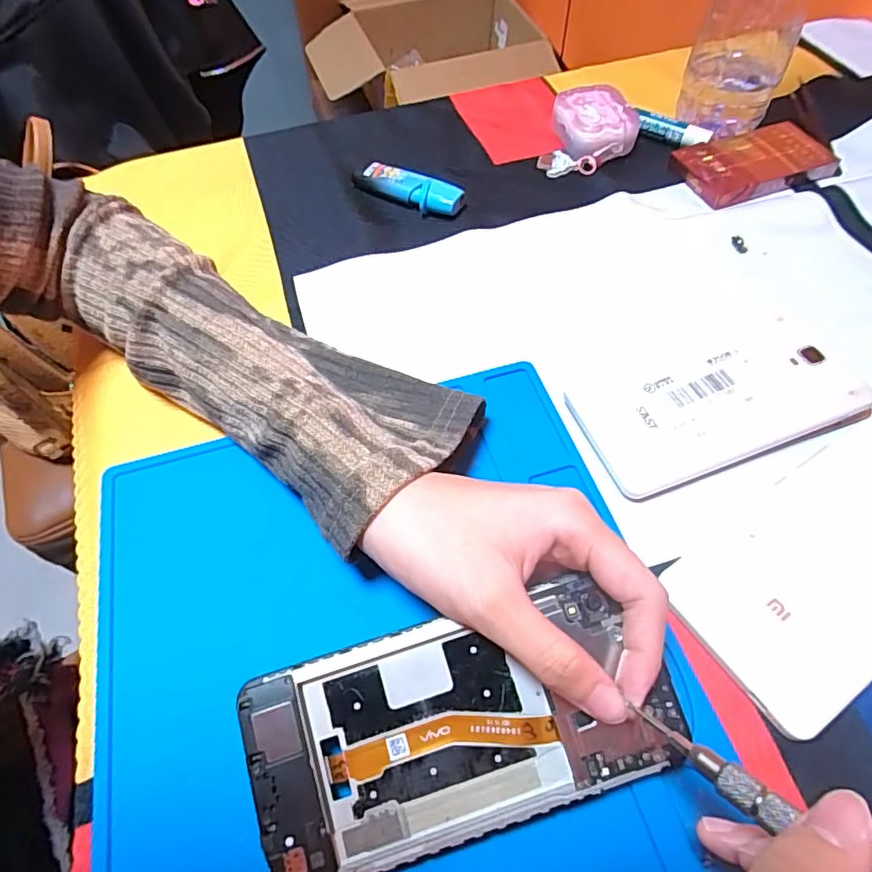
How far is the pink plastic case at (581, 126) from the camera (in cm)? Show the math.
Edges: (537, 168), (636, 111)
True size parallel to the image plane: about 8.4 cm
Size in pixels = sqrt((636 - 537)^2 + (168 - 111)^2) = 114 px
Focal length: about 550 px
Distance = focal length * true size / size in pixels = 550 * 8.4 / 114 = 40.5 cm
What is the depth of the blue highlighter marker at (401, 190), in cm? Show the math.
Edges: (354, 174), (461, 209)
True size parallel to the image plane: about 7.9 cm
Size in pixels = sqrt((461 - 354)^2 + (209 - 174)^2) = 113 px
Distance = focal length * true size / size in pixels = 550 * 7.9 / 113 = 38.5 cm
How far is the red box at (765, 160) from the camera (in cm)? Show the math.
Edges: (685, 183), (825, 146)
True size parallel to the image plane: about 10.2 cm
Size in pixels = sqrt((825 - 685)^2 + (183 - 146)^2) = 145 px
Distance = focal length * true size / size in pixels = 550 * 10.2 / 145 = 38.7 cm
